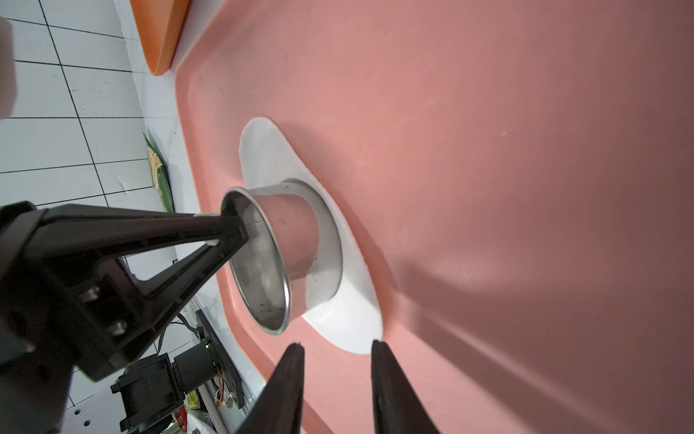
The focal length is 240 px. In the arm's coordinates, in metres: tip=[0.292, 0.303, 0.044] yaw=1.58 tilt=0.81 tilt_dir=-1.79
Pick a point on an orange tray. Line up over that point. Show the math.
Orange tray: pixel (150, 18)
Going straight down, the gripper lands at: (383, 322)
Offset right in the picture ~ -0.334 m
Offset up in the picture ~ 0.198 m
Picture right, in the arm's axes = (cos(yaw), sin(yaw)) = (cos(1.58), sin(1.58)) = (-0.009, 1.000)
Picture up, in the arm's axes = (-sin(yaw), cos(yaw)) = (-1.000, -0.009)
Move = offset right * picture right + offset up * picture up = -0.334 * (-0.009, 1.000) + 0.198 * (-1.000, -0.009) = (-0.195, -0.336) m
New position = tip + move = (0.292, 0.303) + (-0.195, -0.336) = (0.097, -0.033) m
Distance to move = sqrt((-0.195)**2 + (-0.336)**2) = 0.388 m
Lined up to begin with (within 0.02 m)? 0.388 >= 0.02, so no
